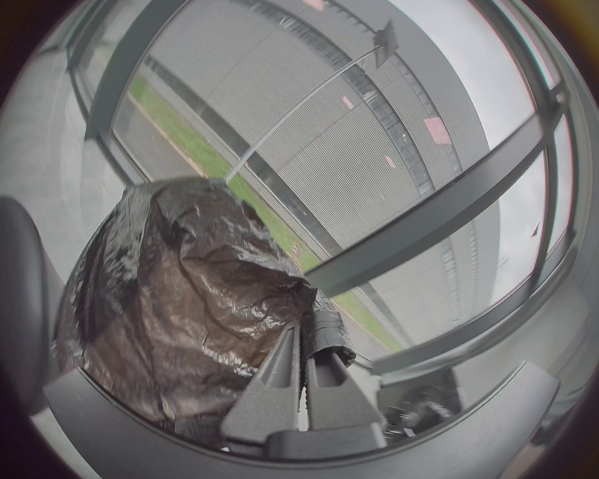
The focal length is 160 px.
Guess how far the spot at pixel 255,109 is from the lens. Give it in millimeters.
About 455 millimeters
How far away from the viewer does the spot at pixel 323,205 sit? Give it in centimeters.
About 68.8 centimeters
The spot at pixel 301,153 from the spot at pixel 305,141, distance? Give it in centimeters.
About 4.8 centimeters
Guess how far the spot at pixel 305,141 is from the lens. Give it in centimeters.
About 52.2 centimeters
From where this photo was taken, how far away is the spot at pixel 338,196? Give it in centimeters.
About 67.0 centimeters
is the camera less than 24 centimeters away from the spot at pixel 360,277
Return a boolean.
False
